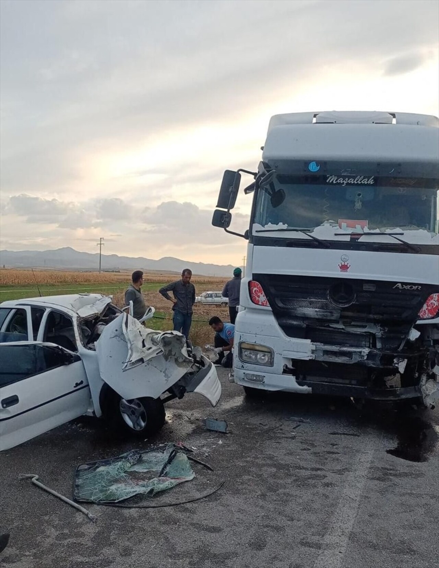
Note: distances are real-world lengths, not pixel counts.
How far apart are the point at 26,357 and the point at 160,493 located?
180 cm

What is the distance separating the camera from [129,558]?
313 centimetres

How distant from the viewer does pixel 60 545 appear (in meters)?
3.28

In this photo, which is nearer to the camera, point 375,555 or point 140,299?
point 375,555

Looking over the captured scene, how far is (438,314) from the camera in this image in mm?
5395

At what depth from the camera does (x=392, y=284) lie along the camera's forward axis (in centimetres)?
541

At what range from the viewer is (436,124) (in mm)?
6320

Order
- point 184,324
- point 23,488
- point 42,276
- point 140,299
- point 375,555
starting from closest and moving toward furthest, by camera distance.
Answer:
point 375,555 < point 23,488 < point 140,299 < point 184,324 < point 42,276

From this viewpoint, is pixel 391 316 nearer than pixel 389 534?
No

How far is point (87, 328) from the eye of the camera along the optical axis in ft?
20.6

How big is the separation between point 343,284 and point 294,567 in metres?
3.14

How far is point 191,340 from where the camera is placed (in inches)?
440

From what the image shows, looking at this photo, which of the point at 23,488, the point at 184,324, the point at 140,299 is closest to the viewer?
the point at 23,488

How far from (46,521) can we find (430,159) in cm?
508

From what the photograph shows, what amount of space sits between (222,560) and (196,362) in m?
2.75

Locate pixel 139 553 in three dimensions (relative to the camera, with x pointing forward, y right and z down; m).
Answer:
(3.19, -0.49, 1.66)

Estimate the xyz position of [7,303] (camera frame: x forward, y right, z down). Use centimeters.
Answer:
(624, -256, 24)

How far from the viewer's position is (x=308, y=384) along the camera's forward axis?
5.62 m

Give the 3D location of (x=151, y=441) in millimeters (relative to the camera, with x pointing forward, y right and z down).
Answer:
(5273, -698, 1610)

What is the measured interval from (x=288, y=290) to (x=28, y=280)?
37.9 metres

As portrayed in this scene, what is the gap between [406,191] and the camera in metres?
5.71

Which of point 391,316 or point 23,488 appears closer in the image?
point 23,488

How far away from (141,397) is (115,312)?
7.12 ft
